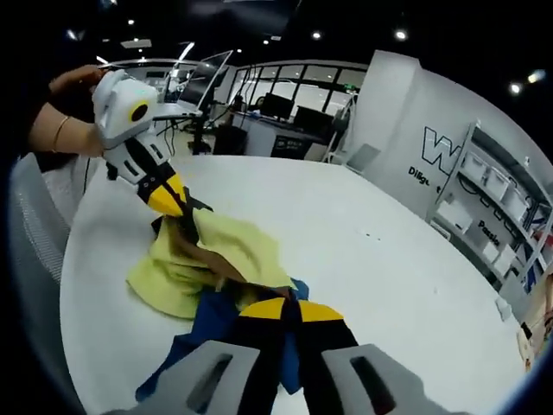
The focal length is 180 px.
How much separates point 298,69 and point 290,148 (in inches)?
113.86

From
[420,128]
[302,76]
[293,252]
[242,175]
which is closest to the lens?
[293,252]

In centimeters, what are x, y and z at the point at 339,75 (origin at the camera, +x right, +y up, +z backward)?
(105.1, 281.2, -272.0)

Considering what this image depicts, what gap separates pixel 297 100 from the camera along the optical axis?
11.546 ft

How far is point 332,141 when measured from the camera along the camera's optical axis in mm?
2331

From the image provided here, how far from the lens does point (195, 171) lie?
40.5cm

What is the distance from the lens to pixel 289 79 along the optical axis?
3.535 m

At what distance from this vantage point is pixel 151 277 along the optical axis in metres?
0.158

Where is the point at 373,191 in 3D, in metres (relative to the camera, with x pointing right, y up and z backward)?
(0.418, 0.120, -0.797)

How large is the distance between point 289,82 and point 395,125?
3.007 meters

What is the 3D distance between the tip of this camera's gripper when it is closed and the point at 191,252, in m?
0.118

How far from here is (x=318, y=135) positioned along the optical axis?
94.62 inches

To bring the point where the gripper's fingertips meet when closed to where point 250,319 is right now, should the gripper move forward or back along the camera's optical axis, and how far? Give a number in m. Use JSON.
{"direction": "back", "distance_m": 0.050}

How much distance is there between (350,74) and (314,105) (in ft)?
3.461

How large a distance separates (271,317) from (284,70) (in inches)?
201.84

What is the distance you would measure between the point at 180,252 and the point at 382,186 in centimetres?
262.8

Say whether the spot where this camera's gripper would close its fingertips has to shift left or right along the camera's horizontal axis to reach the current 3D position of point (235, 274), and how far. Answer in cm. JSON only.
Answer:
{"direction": "left", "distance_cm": 5.6}

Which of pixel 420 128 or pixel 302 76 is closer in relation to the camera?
pixel 420 128

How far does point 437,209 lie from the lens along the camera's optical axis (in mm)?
1351

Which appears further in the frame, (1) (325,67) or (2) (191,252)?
(1) (325,67)

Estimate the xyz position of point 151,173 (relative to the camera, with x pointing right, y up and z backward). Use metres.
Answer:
(-0.164, 0.053, -0.173)

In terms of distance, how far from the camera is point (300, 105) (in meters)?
3.278

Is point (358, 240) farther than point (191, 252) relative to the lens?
Yes

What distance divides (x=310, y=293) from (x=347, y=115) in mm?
2507

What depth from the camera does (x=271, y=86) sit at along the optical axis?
396.2 centimetres

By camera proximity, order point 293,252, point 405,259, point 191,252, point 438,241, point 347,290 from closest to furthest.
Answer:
1. point 191,252
2. point 347,290
3. point 293,252
4. point 405,259
5. point 438,241

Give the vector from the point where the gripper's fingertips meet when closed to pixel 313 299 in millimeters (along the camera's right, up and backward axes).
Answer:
(23, -50, -85)
